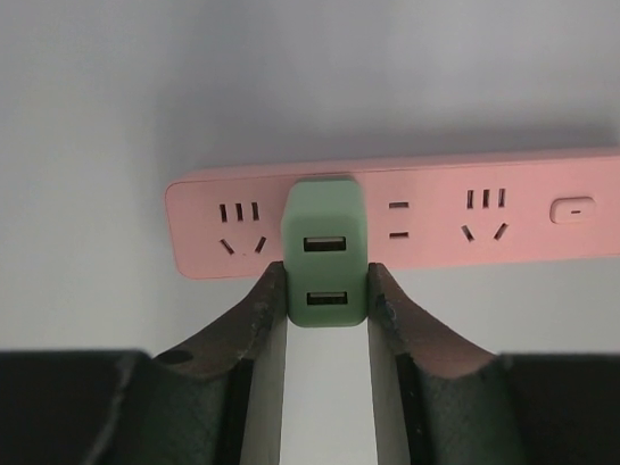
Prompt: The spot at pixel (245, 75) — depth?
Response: Somewhere near 18 cm.

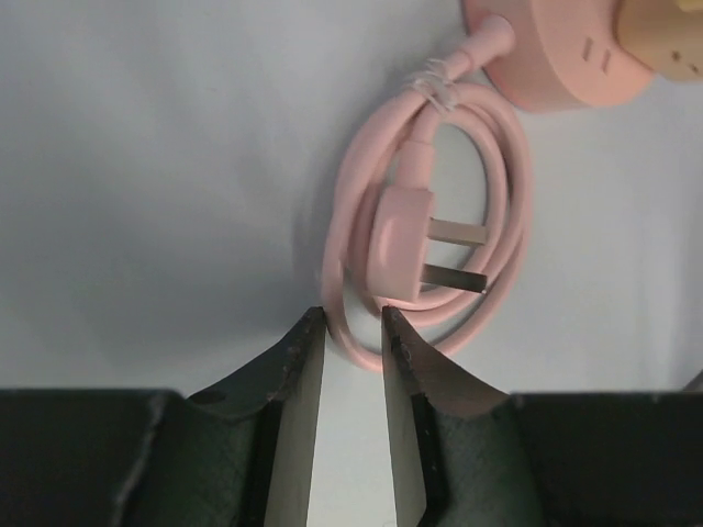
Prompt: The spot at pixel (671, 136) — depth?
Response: Somewhere near 26 cm.

